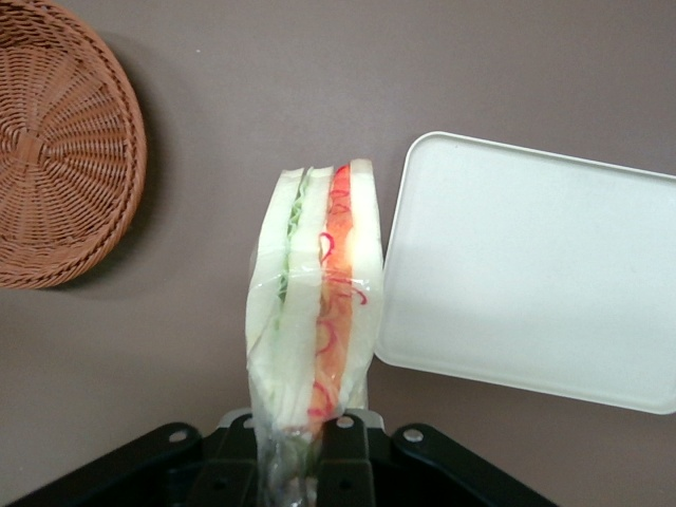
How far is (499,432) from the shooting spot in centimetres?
48.9

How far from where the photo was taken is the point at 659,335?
1.528 ft

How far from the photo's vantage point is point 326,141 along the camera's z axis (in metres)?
0.449

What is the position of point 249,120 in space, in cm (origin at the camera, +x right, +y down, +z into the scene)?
(-10.0, -15.1, 44.8)

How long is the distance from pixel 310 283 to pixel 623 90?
1.502 feet

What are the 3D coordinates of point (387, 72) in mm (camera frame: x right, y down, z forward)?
(49, -200, 436)

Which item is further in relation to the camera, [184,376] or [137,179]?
[184,376]

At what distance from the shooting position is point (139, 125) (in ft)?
1.300

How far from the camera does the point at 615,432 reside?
48.4 centimetres

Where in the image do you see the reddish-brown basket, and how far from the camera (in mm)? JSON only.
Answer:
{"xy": [54, 149], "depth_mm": 443}

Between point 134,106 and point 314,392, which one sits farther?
point 134,106

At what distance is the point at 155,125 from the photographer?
0.451m

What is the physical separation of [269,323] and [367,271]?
0.041 m

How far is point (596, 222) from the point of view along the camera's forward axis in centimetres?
45.0

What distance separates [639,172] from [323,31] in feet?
1.216

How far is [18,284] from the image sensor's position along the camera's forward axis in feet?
1.399

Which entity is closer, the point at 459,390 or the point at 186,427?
the point at 186,427

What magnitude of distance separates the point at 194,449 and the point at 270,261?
0.246ft

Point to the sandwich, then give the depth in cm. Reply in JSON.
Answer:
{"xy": [313, 306], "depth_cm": 14.5}
